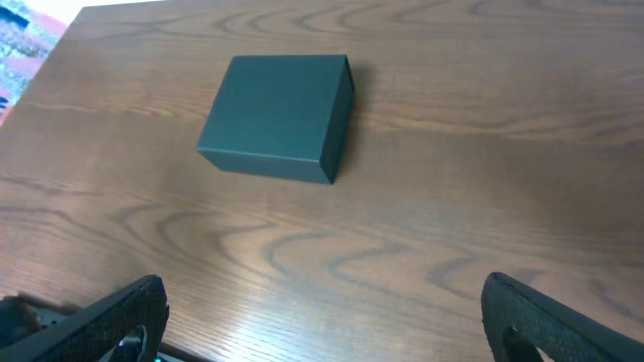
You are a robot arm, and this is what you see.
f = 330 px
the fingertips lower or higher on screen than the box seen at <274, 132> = lower
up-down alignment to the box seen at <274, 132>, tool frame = down by 6.2 cm
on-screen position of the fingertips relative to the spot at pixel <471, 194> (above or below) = below
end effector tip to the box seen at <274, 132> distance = 39.2 cm
